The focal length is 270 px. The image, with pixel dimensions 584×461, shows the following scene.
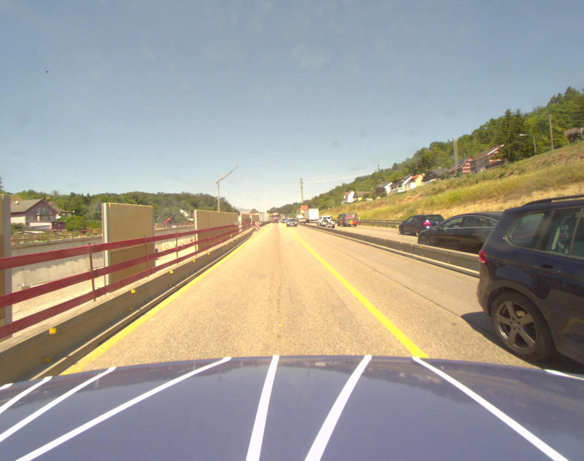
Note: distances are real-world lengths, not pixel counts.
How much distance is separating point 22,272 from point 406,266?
29.2 ft

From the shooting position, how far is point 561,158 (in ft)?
128

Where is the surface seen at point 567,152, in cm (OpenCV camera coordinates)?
(3695, -1067, 3878)

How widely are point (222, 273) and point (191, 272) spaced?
4.53ft

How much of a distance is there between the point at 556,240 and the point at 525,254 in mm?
1100

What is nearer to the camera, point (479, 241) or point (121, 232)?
point (479, 241)

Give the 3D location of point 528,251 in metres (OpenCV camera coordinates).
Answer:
(2.96, 0.26, 3.64)

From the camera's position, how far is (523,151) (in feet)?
206

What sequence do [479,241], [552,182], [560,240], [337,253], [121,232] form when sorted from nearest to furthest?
1. [560,240]
2. [479,241]
3. [337,253]
4. [121,232]
5. [552,182]

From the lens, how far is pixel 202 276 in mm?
7864

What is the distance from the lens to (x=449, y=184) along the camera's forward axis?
6642 cm

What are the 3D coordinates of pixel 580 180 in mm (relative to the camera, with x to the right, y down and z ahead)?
(19391, -3423, 19576)

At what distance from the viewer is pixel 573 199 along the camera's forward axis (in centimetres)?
1853

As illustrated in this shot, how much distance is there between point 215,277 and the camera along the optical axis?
7.75 meters

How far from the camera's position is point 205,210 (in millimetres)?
31025

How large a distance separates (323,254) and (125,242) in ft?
35.3

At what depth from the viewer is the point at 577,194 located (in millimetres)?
18678

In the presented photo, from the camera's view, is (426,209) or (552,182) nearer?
(552,182)

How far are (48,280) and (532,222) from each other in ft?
145

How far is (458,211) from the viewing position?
28354mm

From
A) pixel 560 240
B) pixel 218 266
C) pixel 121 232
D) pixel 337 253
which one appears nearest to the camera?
pixel 560 240

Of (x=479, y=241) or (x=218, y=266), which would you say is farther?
(x=218, y=266)

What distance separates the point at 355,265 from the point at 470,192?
26662 millimetres
